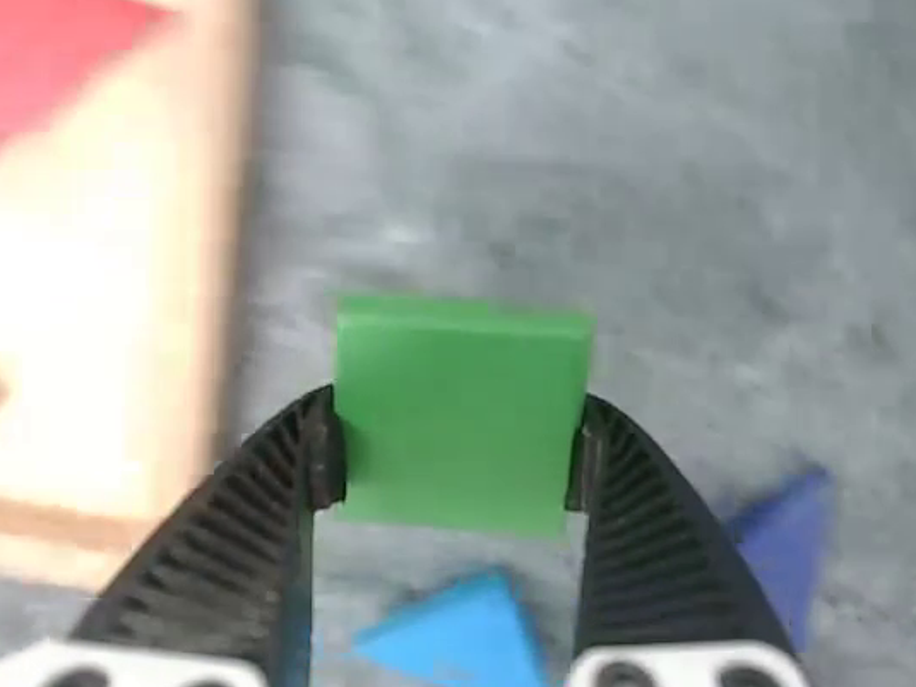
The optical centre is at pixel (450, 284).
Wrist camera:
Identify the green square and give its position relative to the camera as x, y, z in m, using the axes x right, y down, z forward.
(0.001, 0.017, 0.120)
